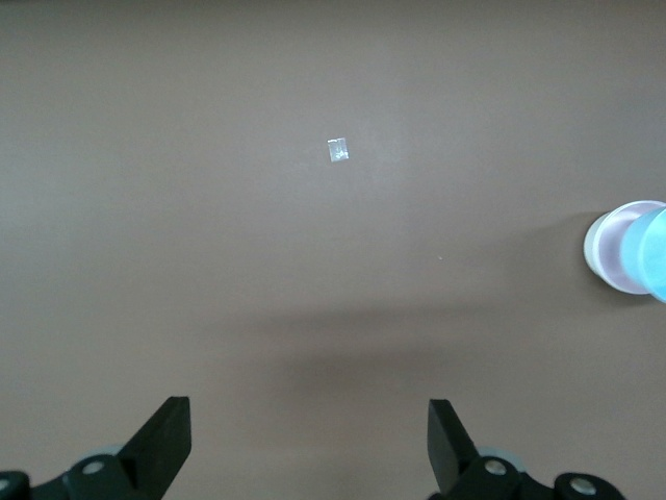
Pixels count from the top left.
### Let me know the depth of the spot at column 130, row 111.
57 cm

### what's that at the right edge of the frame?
It looks like a couple of round, cup- or bowl-like pieces, one partly over the other.

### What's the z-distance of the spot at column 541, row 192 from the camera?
55 cm

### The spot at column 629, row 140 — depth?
54 cm

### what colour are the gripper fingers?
The gripper fingers are black.

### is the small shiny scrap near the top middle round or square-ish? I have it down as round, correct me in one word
Square-ish

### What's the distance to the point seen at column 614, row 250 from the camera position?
50 cm

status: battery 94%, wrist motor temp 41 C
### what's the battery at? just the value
Battery's at 94%

